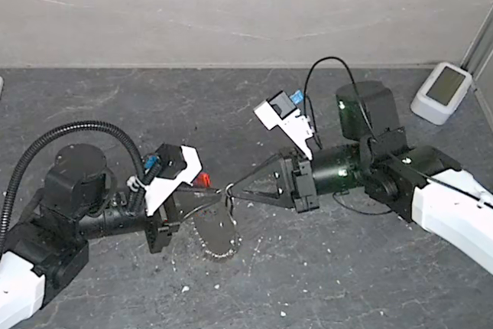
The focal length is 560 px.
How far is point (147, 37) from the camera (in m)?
1.217
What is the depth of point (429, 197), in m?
0.580
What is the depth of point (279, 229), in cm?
98.7
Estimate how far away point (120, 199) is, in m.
0.662
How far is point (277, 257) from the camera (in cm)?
95.0
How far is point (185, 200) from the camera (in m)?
0.679
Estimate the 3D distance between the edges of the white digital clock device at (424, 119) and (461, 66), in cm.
16.0
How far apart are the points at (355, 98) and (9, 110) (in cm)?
75.7
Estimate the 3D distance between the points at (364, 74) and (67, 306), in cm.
78.6
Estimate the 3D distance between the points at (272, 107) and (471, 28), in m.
0.735
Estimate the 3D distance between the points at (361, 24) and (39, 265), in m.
0.884
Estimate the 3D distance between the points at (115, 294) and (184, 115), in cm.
40.0
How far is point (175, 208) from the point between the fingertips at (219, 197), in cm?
8.0
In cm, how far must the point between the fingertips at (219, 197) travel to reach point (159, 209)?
10.3
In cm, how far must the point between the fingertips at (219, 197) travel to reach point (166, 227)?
10.4
